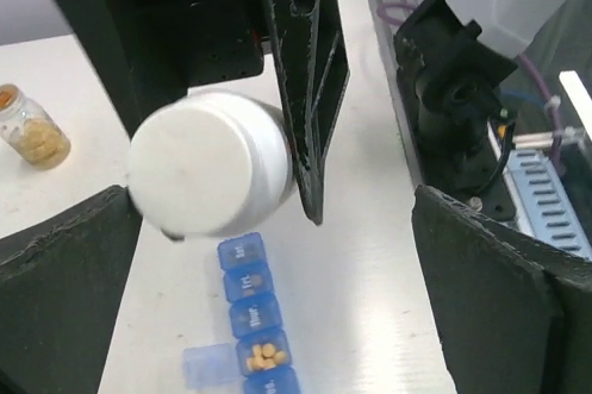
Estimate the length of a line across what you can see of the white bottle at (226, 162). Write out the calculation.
Physical size ≈ 5.1 cm
Opposite edges: (129, 167), (291, 160)
Apparent size = √((291 - 129)² + (167 - 160)²) = 162 px
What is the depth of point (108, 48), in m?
0.17
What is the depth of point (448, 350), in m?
0.12
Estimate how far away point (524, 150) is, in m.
0.44
